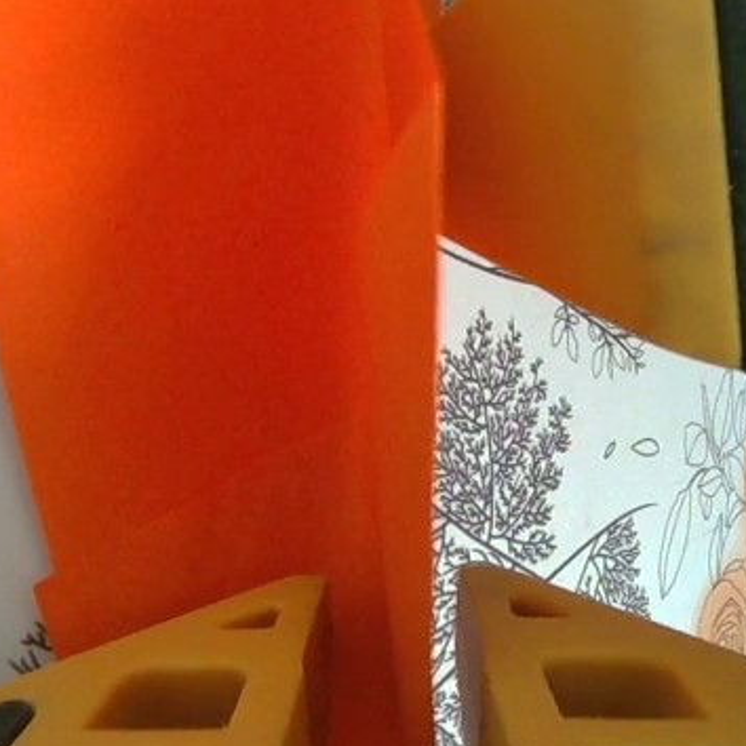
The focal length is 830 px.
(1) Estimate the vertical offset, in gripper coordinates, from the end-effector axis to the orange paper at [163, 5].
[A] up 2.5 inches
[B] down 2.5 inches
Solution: [A] up 2.5 inches
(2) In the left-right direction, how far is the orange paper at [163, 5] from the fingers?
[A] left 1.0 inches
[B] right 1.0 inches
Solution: [A] left 1.0 inches
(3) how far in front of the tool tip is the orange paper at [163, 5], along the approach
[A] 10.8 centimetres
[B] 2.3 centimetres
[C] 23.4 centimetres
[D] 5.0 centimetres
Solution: [B] 2.3 centimetres
